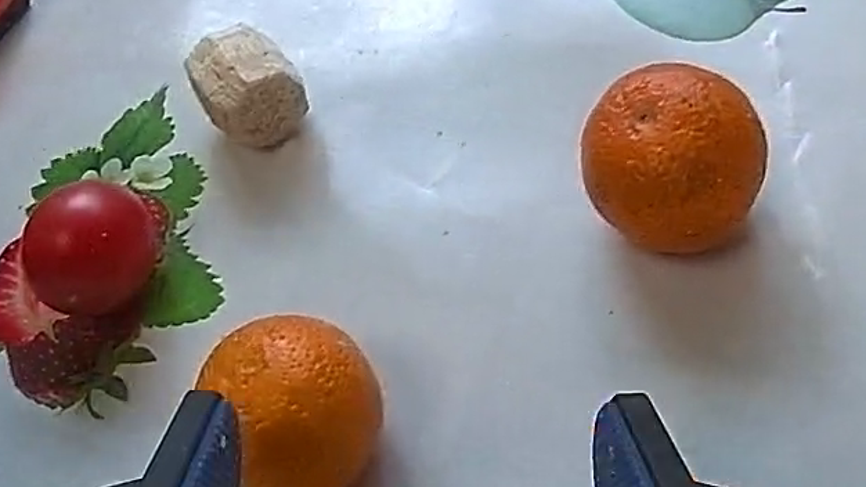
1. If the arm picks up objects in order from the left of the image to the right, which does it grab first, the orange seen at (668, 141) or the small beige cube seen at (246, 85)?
the small beige cube
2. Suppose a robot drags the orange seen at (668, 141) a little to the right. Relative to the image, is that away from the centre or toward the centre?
away from the centre
